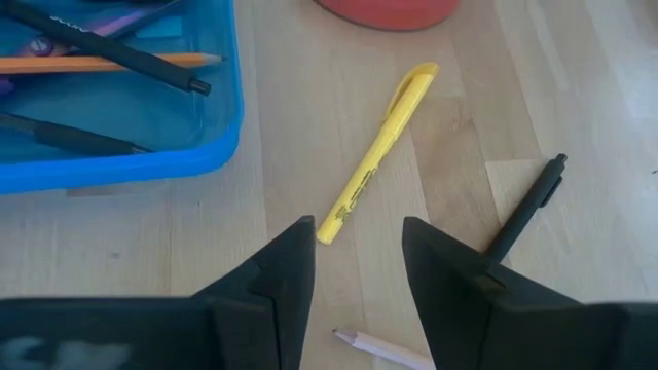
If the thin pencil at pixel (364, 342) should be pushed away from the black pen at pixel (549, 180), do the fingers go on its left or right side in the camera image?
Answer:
right
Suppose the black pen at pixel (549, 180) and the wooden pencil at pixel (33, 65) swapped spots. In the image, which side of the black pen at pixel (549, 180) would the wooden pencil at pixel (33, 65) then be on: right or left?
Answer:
right
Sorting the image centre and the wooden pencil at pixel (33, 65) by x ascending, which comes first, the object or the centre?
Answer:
the object
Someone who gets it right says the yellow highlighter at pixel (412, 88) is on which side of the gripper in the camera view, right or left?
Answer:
right
